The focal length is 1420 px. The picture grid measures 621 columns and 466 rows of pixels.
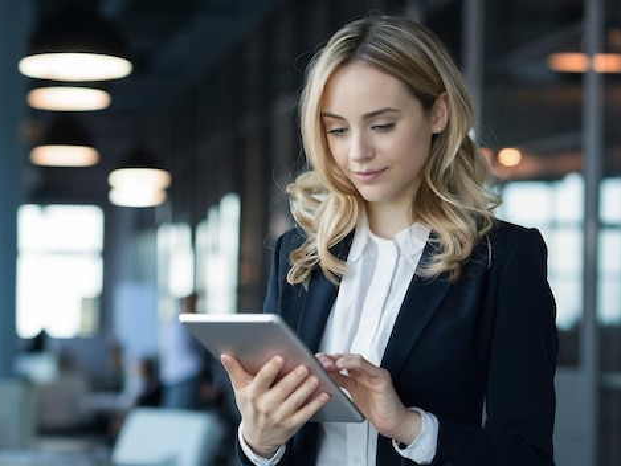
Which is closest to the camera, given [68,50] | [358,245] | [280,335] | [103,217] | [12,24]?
[280,335]

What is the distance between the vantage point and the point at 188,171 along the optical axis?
60.1 feet

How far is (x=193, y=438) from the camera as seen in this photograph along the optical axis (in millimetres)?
5916

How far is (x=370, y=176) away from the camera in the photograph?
1711 millimetres

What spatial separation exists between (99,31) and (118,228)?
25701mm

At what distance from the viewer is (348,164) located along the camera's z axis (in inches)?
67.7

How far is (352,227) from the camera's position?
1.83m

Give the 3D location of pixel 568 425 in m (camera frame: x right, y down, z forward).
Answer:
(1.20, 0.90, 6.64)

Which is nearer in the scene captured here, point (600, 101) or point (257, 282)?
point (600, 101)

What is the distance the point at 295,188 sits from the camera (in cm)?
188

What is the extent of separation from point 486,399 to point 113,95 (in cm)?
1995

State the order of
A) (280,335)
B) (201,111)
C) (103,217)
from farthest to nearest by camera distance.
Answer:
(103,217) > (201,111) > (280,335)

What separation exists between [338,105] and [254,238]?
11657mm

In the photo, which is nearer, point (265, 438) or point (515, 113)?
point (265, 438)

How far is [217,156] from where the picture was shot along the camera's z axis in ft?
52.0

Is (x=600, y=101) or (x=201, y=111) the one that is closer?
(x=600, y=101)

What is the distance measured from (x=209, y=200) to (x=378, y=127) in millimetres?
14876

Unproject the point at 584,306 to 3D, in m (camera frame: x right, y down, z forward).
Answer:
(1.25, 0.34, 6.52)

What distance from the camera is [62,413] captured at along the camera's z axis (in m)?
16.0

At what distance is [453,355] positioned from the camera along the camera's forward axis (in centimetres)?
166

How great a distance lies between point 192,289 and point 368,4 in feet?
26.1

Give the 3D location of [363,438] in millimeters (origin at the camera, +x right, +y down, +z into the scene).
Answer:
(63, 246, 1702)

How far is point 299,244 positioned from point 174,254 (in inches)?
703
